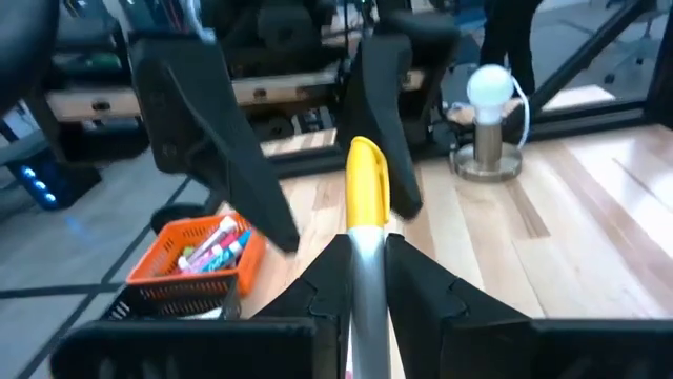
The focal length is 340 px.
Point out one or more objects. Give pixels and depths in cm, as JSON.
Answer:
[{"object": "yellow cap", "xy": [365, 225], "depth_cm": 10.6}]

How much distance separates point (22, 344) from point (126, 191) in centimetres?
146.4

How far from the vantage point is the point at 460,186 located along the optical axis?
500mm

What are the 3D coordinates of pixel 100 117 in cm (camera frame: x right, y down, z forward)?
(-9.6, -3.0, 13.5)

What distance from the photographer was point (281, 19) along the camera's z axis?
0.461 feet

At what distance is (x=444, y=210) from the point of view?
0.47 metres

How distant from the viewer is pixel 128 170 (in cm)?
326.7

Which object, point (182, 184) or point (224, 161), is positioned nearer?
point (224, 161)

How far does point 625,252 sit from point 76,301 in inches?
90.90

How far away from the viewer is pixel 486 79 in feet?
1.45

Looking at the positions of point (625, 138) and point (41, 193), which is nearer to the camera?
point (625, 138)

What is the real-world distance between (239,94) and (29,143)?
12.304 feet

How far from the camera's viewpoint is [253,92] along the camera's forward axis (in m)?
0.16

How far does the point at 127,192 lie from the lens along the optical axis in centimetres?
284.0

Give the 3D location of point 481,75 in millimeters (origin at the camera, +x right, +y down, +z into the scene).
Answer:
(187, -154, 446)

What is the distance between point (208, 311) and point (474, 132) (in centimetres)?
43.2

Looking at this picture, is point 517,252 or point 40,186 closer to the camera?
point 517,252

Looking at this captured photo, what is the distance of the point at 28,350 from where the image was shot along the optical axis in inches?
63.05
